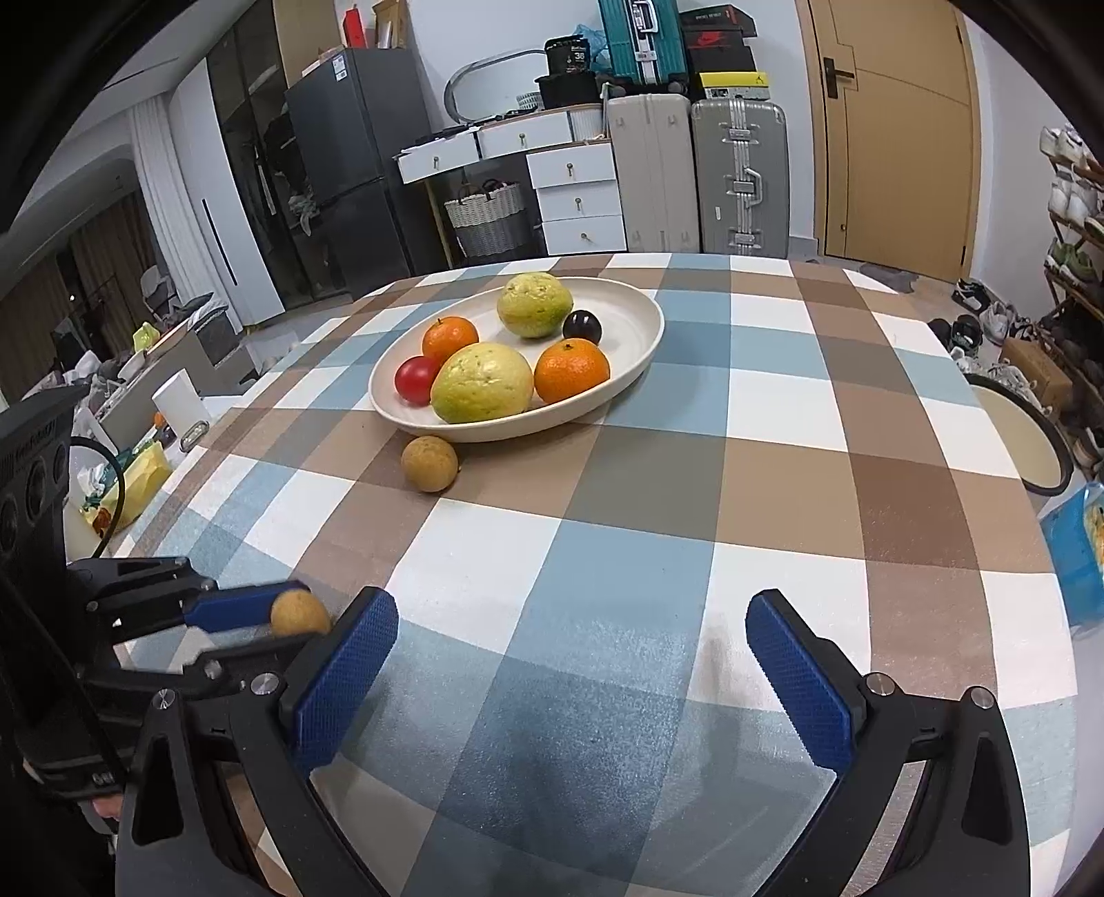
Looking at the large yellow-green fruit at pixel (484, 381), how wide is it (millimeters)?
That'd be about 52 millimeters.
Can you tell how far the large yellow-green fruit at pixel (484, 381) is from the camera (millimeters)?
That's 196 millimeters.
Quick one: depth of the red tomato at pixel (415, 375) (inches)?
Maybe 9.8 inches.
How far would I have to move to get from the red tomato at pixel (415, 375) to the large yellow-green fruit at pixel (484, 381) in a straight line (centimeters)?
About 8.1 centimeters, straight-line.
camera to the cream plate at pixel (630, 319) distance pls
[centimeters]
28.9 centimeters or so.
